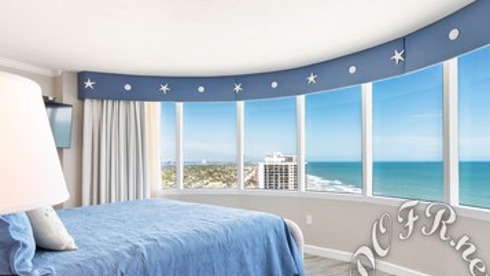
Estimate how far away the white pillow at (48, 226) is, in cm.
157.5
